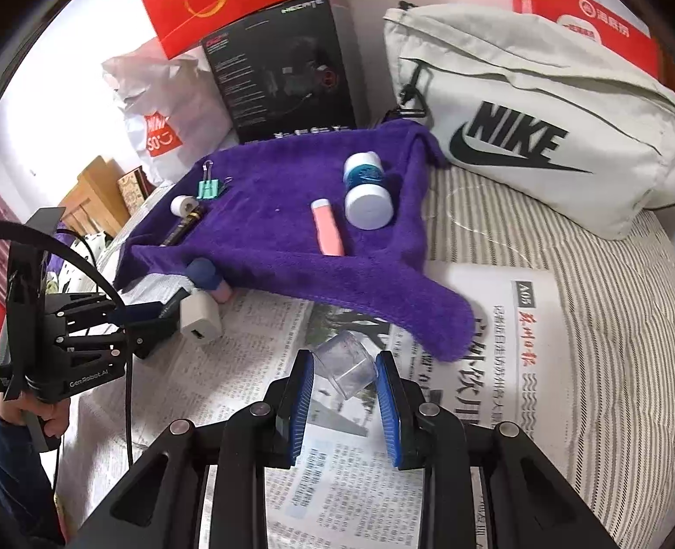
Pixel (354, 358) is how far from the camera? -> 112 mm
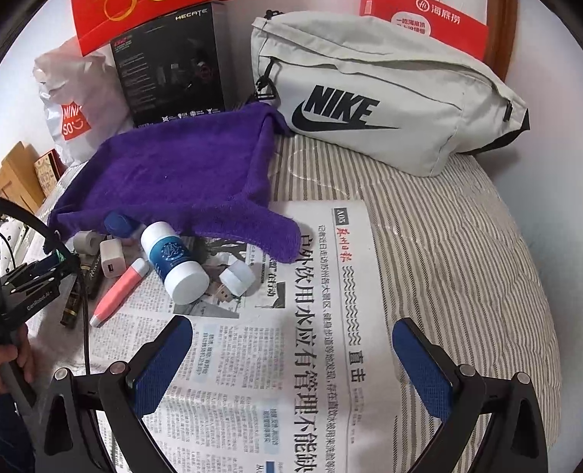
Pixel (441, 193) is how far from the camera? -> 263 mm
